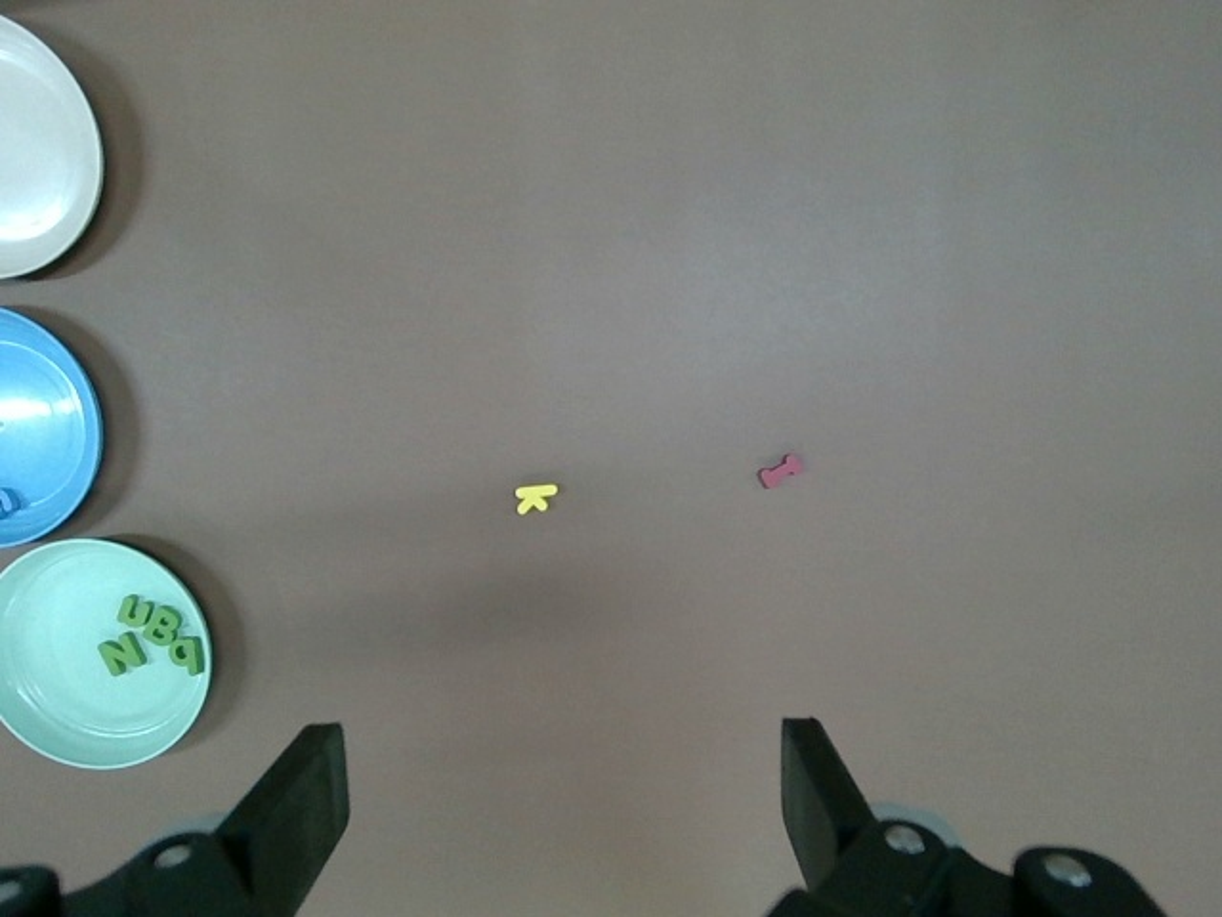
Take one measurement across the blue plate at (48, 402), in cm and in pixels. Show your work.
True size ~ 15.8 cm
Edge pixels: (50, 335), (50, 530)
Apparent size = 530 - 335 = 195 px
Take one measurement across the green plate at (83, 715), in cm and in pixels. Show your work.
True size ~ 19.6 cm
Edge pixels: (105, 541), (105, 767)
Apparent size = 767 - 541 = 226 px
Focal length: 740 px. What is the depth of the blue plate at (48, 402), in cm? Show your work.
Distance = focal length * true size / apparent size = 740 * 15.8 / 195 = 60.0 cm
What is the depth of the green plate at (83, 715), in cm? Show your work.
Distance = focal length * true size / apparent size = 740 * 19.6 / 226 = 64.2 cm
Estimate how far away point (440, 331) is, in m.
0.59
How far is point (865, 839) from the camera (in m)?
0.11
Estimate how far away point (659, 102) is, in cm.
56.9
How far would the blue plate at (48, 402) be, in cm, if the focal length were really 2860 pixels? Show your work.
Distance = focal length * true size / apparent size = 2860 * 15.8 / 195 = 231.7 cm
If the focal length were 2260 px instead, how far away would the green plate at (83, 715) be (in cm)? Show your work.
Distance = focal length * true size / apparent size = 2260 * 19.6 / 226 = 196.0 cm
